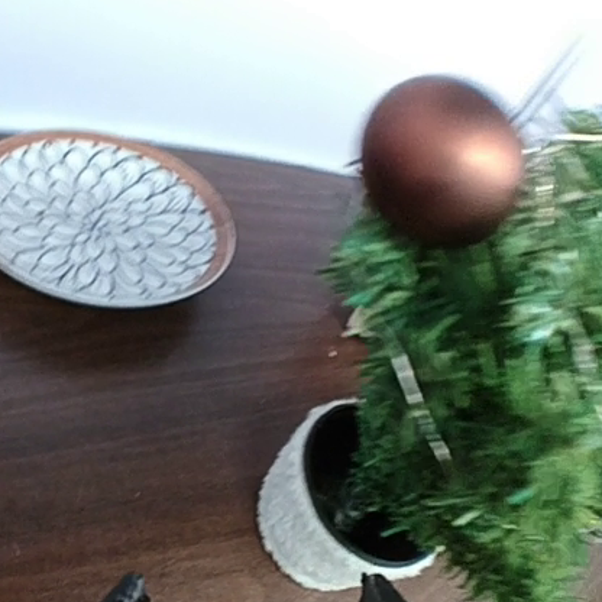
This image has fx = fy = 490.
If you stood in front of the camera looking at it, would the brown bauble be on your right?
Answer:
no
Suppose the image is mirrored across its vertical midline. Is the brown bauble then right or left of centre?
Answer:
left
